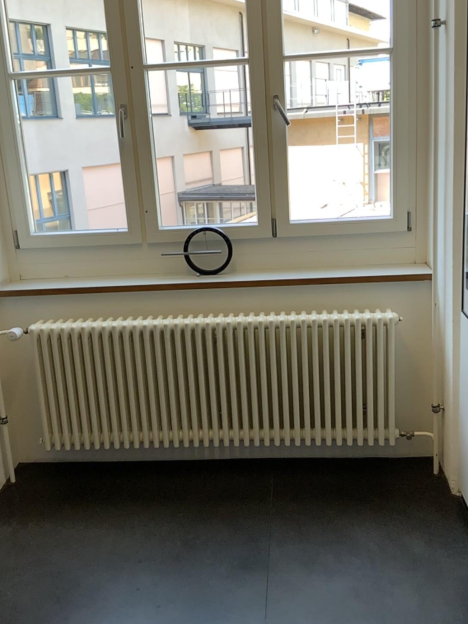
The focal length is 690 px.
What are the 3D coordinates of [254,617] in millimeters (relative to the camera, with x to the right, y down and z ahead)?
(66, 984, 2268)

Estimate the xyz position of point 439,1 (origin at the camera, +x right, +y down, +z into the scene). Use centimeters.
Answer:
(75, -113, 247)

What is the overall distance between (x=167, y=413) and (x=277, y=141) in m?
1.32

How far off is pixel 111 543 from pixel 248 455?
804mm

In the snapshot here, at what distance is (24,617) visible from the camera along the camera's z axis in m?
2.34

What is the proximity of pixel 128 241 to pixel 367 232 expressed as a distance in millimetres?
1126

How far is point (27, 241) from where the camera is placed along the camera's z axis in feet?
10.9

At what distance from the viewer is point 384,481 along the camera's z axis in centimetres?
303

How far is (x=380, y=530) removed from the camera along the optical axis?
2.68m

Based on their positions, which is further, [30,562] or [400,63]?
[400,63]

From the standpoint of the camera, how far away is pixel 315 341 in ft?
9.80

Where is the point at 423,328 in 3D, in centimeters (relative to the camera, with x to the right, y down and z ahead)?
(84, 7, 305)

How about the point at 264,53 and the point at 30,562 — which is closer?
the point at 30,562

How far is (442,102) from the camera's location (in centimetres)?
251

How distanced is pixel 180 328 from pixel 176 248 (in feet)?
1.46

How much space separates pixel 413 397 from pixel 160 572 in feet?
4.47

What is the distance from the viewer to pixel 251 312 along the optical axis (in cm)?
311

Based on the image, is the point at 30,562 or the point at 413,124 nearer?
the point at 30,562

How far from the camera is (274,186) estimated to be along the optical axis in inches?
123

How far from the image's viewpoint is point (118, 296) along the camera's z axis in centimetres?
318

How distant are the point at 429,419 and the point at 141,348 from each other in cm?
134
